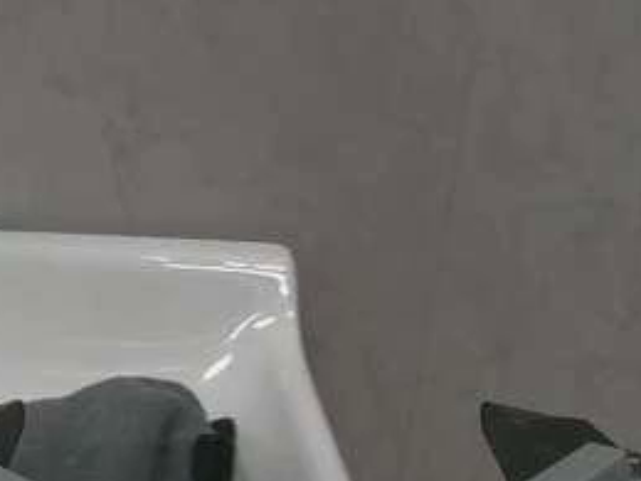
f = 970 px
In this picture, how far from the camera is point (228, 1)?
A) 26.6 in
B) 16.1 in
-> B)
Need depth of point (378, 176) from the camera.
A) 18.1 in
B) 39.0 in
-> A)
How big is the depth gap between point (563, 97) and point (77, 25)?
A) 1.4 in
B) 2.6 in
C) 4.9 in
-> B)
